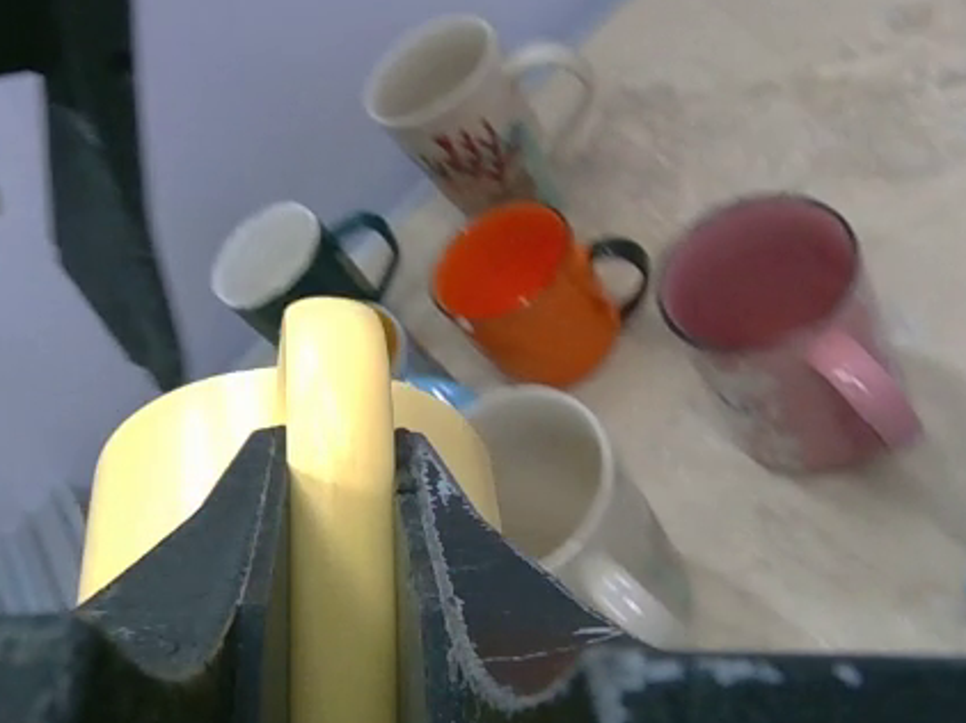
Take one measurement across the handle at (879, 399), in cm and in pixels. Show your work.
Real span: about 5.4 cm
Edge pixels: (819, 338), (917, 438)
Span in pixels = sqrt((917 - 819)^2 + (438 - 338)^2) = 140 px
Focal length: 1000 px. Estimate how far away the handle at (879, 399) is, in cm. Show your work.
Depth = focal length * real span / span in pixels = 1000 * 5.4 / 140 = 38.6 cm
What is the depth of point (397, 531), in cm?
11.2
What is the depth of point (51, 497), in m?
0.82
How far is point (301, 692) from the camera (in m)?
0.11
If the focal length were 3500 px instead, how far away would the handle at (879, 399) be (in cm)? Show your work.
Depth = focal length * real span / span in pixels = 3500 * 5.4 / 140 = 135.0 cm
